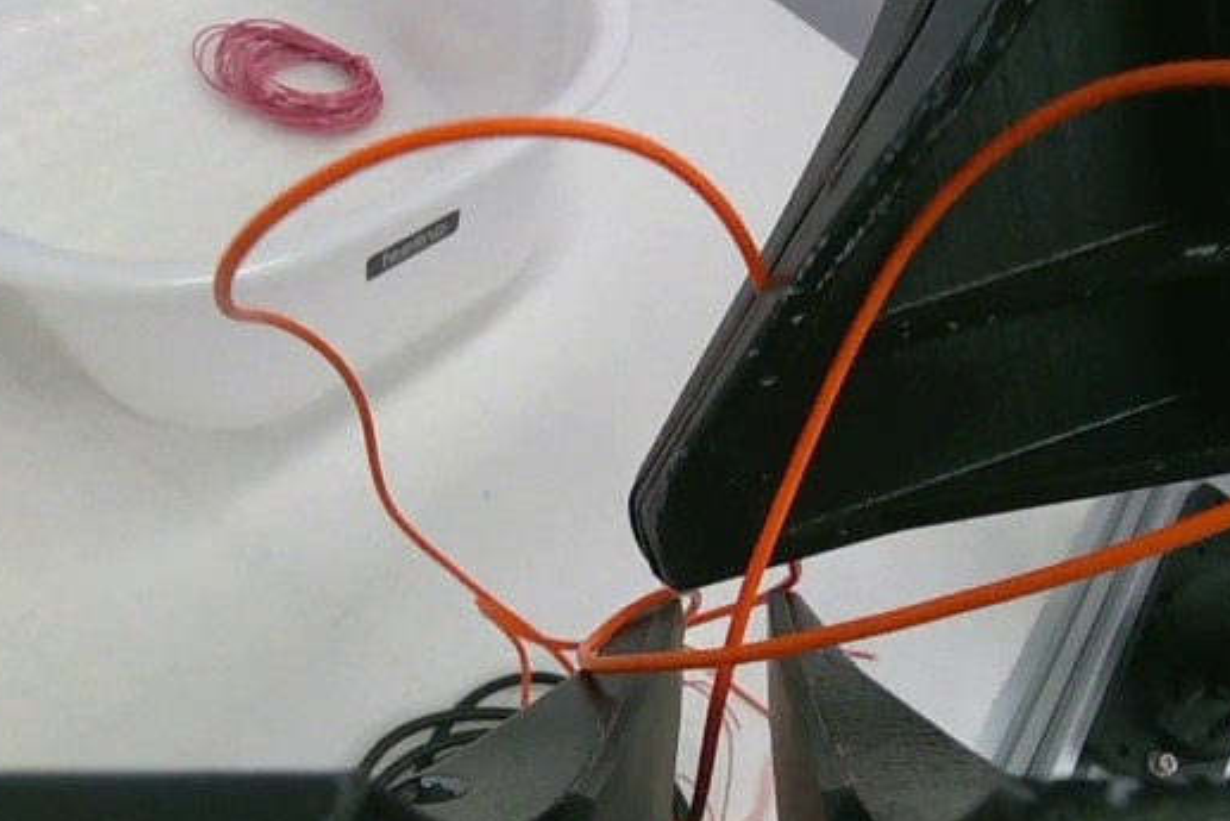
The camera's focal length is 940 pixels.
| real length of the small pink coil at pixel x=348, y=98 (millimeters) | 98 |
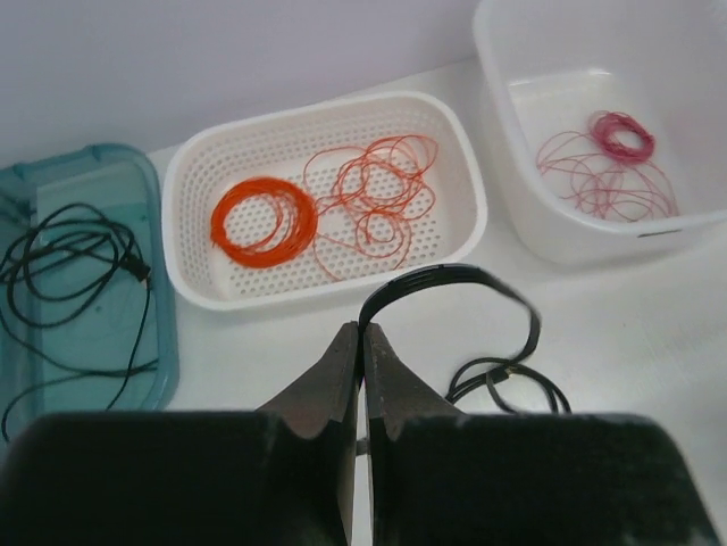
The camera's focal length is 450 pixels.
| real length of the perforated basket at pixel x=329, y=115 (millimeters) | 359 |
